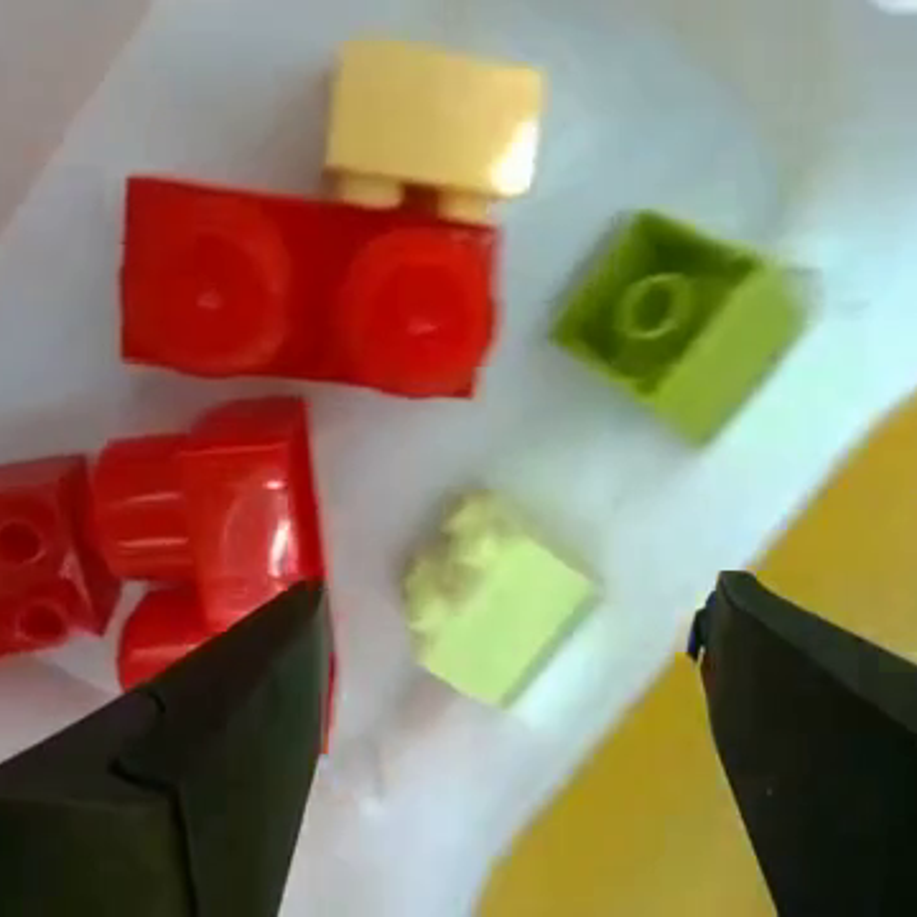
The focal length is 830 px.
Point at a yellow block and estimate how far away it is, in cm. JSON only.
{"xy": [431, 115], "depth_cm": 12.4}
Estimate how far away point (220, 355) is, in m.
0.127
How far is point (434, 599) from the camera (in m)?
0.160
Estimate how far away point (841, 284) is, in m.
0.153
